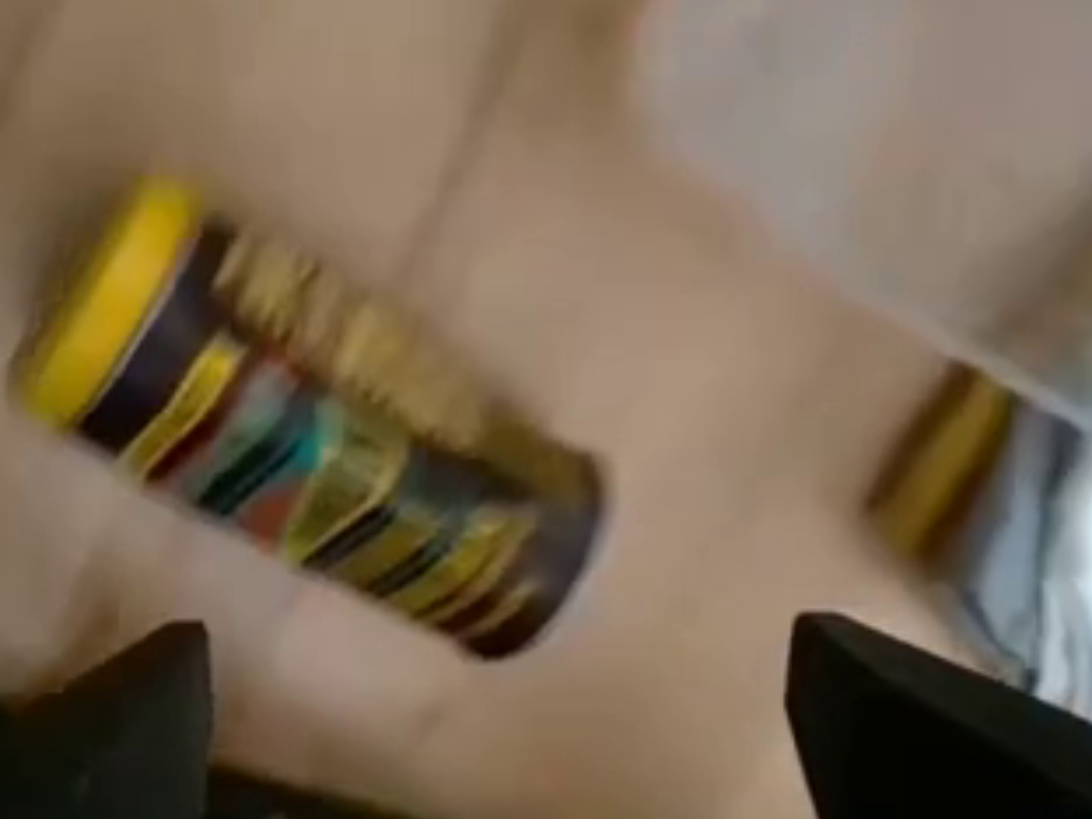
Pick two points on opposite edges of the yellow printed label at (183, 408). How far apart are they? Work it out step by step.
Actual size ≈ 2.9 cm
Edge pixels: (136, 470), (237, 340)
Apparent size = √((237 - 136)² + (470 - 340)²) = 165 px
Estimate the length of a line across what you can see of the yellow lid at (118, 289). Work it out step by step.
Actual size ≈ 4.5 cm
Edge pixels: (33, 412), (188, 191)
Apparent size = √((188 - 33)² + (412 - 191)²) = 270 px
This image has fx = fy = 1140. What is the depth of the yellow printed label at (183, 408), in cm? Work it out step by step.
Distance from the camera = focal length · actual size / apparent size = 1140 · 2.9 / 165 = 20.0 cm
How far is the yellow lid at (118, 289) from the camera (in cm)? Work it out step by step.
Distance from the camera = focal length · actual size / apparent size = 1140 · 4.5 / 270 = 19.0 cm
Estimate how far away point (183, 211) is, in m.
0.19
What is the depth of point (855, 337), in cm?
26.6
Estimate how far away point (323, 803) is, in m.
0.28
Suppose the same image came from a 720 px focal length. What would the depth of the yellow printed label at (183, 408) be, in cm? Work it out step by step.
Distance from the camera = focal length · actual size / apparent size = 720 · 2.9 / 165 = 12.7 cm
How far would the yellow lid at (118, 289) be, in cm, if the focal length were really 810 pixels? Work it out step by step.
Distance from the camera = focal length · actual size / apparent size = 810 · 4.5 / 270 = 13.5 cm
